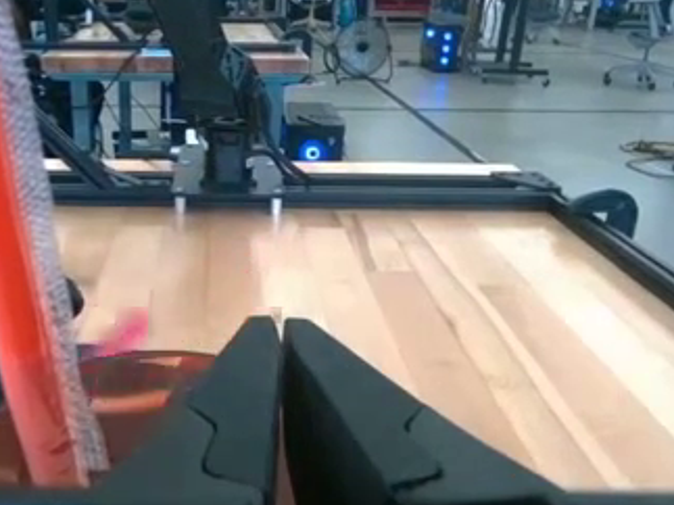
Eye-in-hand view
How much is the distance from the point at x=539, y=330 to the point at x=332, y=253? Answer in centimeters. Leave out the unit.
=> 20.2
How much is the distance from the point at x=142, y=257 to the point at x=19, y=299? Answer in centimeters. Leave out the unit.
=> 57.1
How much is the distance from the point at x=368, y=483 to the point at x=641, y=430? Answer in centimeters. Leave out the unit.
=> 42.9
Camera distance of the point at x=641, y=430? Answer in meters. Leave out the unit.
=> 0.446
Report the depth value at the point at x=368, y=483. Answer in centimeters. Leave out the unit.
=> 6.5
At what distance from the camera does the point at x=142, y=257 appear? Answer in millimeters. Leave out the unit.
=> 620
